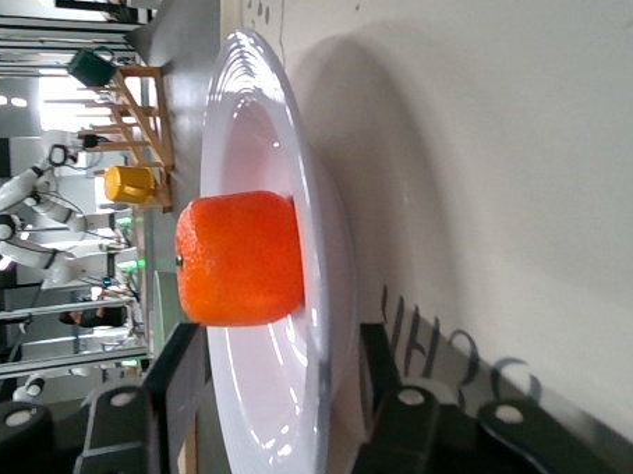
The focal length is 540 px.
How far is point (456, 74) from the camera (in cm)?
14.5
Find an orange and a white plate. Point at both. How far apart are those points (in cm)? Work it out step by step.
Orange: at (239, 265), depth ≈ 23.1 cm
White plate: at (273, 377), depth ≈ 27.4 cm
Difference in the image plane ≈ 6.6 cm
Depth difference = 27.4 − 23.1 = 4.3 cm
Total distance = √(difference in the image plane² + depth difference²) = √(6.6² + 4.3²) = 7.9 cm
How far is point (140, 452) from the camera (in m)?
0.091
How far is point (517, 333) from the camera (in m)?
0.124
